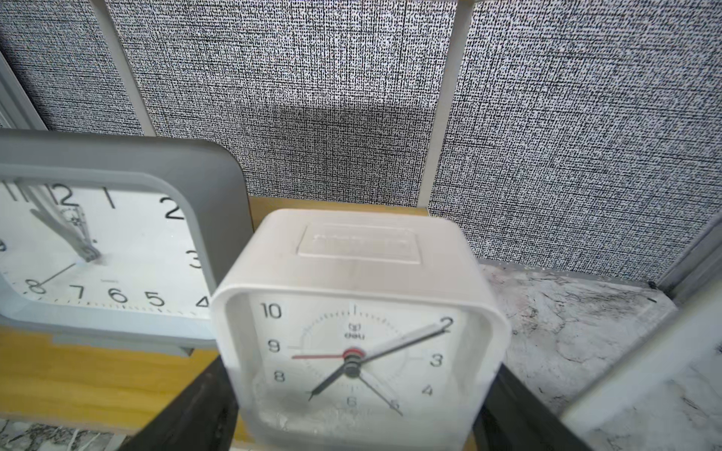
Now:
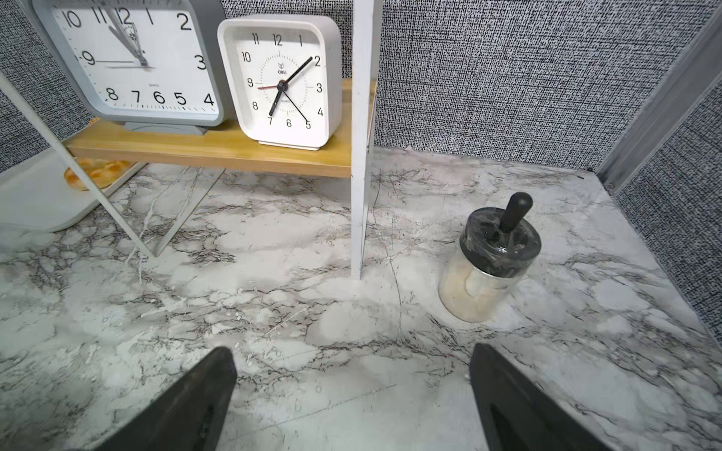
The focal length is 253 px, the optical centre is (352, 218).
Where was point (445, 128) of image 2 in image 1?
[480, 232]
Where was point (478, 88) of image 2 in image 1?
[519, 193]
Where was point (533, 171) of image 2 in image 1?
[594, 290]
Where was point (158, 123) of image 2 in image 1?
[111, 337]
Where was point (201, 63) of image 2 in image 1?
[196, 261]
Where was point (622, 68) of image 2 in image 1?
[687, 183]
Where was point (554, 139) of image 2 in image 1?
[607, 248]
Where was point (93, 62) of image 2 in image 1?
[3, 248]
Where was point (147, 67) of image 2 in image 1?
[99, 259]
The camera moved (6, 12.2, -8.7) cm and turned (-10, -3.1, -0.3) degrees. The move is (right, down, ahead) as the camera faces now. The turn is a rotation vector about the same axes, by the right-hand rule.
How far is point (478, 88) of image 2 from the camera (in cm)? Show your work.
Same point in image 1: (519, 193)
Lens distortion: small, but non-square pixels can throw off triangulation
Depth: about 47.3 cm
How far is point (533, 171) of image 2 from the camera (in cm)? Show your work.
Same point in image 1: (594, 290)
Lens distortion: small
With the camera's turn undone = (594, 290) rotated by (10, 3.1, 0.3) degrees = (612, 248)
Parallax in x = 612 - 533 = 79 px
Pixels from centre = 612 - 352 = 260 px
Depth = (focal length * move right - pixels from centre * move ahead) / parallax = (253 * 6 - 260 * (-8.7)) / 79 = (1518 - (-2262)) / 79 = 3780 / 79 = 47.8 cm
